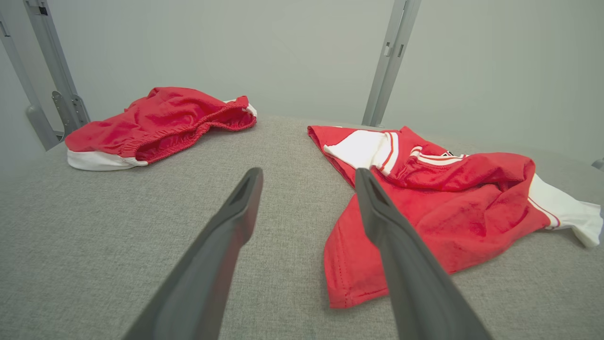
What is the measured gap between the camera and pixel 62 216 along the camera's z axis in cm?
20.4

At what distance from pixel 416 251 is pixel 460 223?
0.206 m

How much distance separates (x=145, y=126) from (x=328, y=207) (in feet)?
0.890

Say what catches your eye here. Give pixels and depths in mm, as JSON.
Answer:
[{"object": "jersey", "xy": [448, 208], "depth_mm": 229}]

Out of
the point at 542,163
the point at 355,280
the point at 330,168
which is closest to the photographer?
the point at 355,280

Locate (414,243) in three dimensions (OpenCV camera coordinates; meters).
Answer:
(0.035, 0.025, 0.071)

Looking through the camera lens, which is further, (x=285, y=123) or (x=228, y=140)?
(x=285, y=123)

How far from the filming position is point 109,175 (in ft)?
0.824

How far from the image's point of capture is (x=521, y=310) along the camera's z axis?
0.587 feet

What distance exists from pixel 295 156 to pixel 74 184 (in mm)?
251

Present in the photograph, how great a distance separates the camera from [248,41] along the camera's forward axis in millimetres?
612

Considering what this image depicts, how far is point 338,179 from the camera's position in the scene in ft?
0.956

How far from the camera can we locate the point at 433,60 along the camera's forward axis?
0.638 metres

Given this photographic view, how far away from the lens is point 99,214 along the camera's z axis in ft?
0.687

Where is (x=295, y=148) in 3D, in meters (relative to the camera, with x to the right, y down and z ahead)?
(-0.009, -0.020, 0.338)

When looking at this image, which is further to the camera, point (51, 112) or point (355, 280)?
point (51, 112)

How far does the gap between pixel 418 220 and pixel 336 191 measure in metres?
0.091

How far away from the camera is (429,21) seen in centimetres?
58.2
